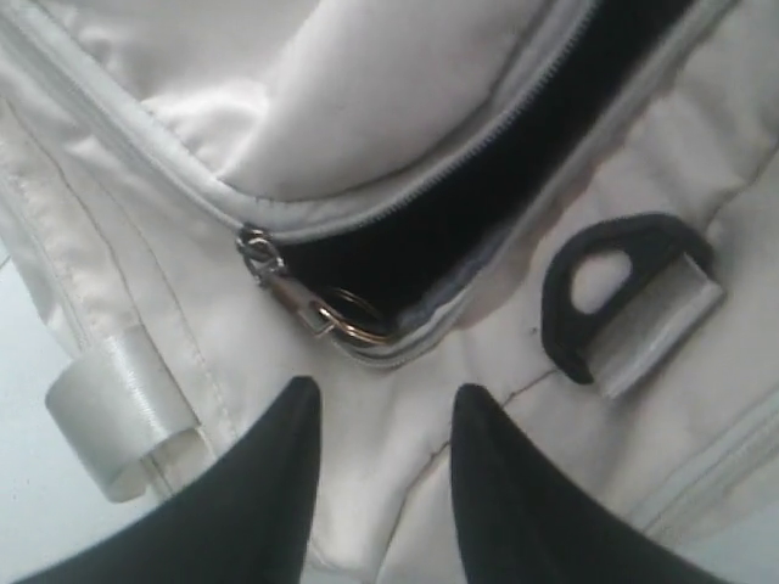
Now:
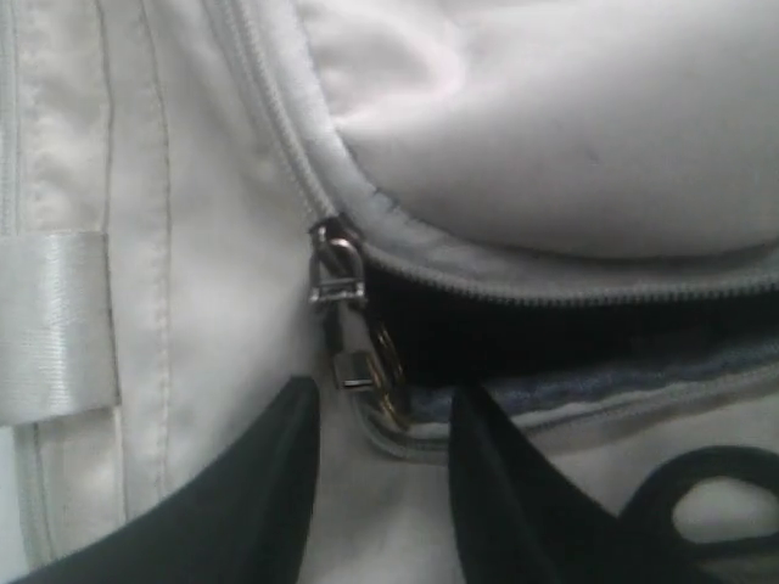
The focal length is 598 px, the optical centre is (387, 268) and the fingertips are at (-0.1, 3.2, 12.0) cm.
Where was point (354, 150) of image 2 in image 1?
[232, 183]
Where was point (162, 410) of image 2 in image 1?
[222, 411]
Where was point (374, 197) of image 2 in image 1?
[258, 203]
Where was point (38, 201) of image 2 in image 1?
[94, 324]
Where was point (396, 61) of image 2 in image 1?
[235, 124]
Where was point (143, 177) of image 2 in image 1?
[148, 278]
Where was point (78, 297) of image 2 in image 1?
[141, 366]
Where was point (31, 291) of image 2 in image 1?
[111, 375]
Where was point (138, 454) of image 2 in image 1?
[220, 444]
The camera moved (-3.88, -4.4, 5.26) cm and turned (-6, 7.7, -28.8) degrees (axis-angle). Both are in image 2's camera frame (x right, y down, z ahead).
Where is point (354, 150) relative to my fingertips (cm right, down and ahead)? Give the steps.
In image 1: (232, 183)
Lens distortion: small
Corrected for the turn = (232, 183) rotated by (6, -7.7, 28.8) degrees = (222, 26)
Parallax in x = 222 - 354 = -132 px
Pixels from centre = 222 - 387 = -165 px
Depth = (focal length × move right - pixels from centre × move ahead) / parallax = (598 × (-3.88) - (-165) × 5.26) / (-132) = (-2320.24 - (-867.9)) / (-132) = -1452.34 / (-132) = 11.0 cm
Right of the camera = (x - centre x) × depth / focal length = (354 - 387) × 11.0 / 598 = -0.6 cm
Down from the camera = (y - centre y) × depth / focal length = (150 - 268) × 11.0 / 598 = -2.2 cm
Offset = (right, down, depth) - fingertips = (-0.6, -2.2, 11.0) - (-0.1, 3.2, 12.0) = (-0.5, -5.4, -1.0) cm
Between the fingers? no
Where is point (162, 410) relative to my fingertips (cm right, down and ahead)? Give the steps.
In image 1: (222, 411)
Lens distortion: small
Corrected for the turn = (222, 411) rotated by (6, -7.7, 28.8) degrees = (101, 234)
Parallax in y = 234 - 410 = -176 px
Pixels from centre = 234 - 268 = -34 px
Depth = (focal length × move down - pixels from centre × move ahead) / parallax = (598 × (-4.4) - (-34) × 5.26) / (-176) = (-2631.2 - (-178.84)) / (-176) = -2452.36 / (-176) = 13.9 cm
Right of the camera = (x - centre x) × depth / focal length = (162 - 387) × 13.9 / 598 = -5.2 cm
Down from the camera = (y - centre y) × depth / focal length = (410 - 268) × 13.9 / 598 = 3.3 cm
Offset = (right, down, depth) - fingertips = (-5.2, 3.3, 13.9) - (-0.1, 3.2, 12.0) = (-5.1, 0.1, 1.9) cm
Between the fingers? no
